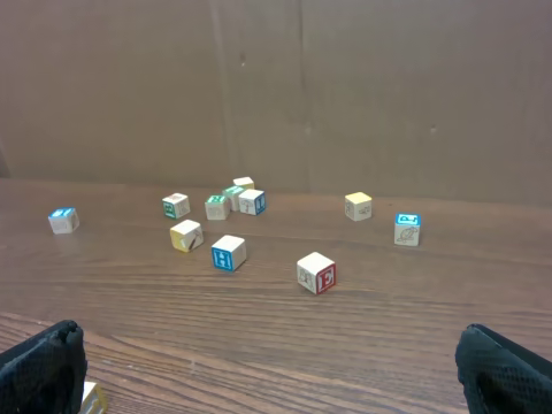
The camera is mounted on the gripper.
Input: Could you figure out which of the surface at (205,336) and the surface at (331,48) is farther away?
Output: surface at (331,48)
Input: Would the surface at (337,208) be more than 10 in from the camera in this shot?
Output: yes
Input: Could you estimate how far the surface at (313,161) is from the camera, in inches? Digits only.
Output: 25.0
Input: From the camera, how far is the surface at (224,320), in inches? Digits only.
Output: 14.9
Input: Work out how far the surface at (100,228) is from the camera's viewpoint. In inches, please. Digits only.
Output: 23.6
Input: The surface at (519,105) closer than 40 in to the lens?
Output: yes
